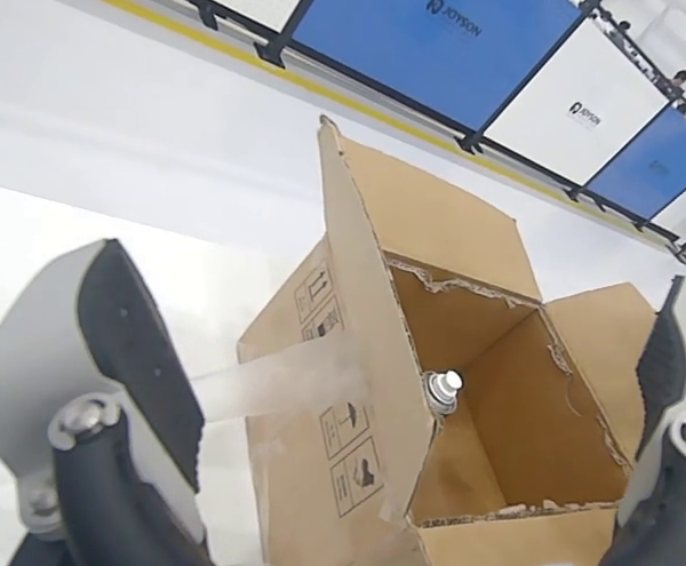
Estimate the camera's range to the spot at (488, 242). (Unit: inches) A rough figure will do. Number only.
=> 23
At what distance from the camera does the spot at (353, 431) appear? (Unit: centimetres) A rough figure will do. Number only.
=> 36
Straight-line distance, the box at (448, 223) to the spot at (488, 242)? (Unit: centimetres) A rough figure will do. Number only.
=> 6
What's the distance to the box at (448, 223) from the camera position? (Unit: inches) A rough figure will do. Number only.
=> 22
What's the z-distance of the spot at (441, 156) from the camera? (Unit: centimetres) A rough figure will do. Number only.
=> 298
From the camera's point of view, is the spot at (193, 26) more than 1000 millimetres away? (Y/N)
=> Y
